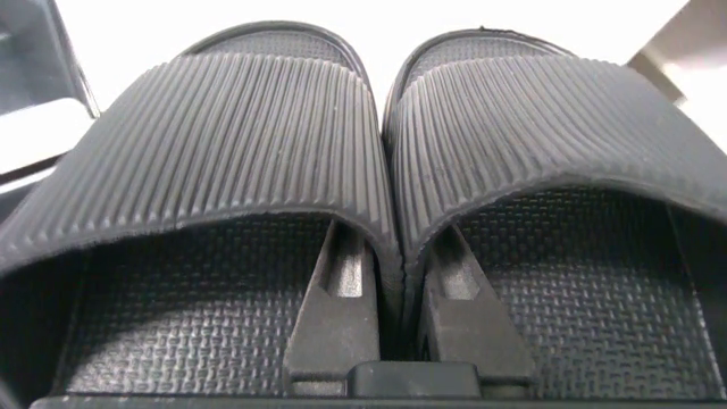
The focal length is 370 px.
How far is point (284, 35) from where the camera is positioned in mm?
174

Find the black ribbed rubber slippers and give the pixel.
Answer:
(261, 148)
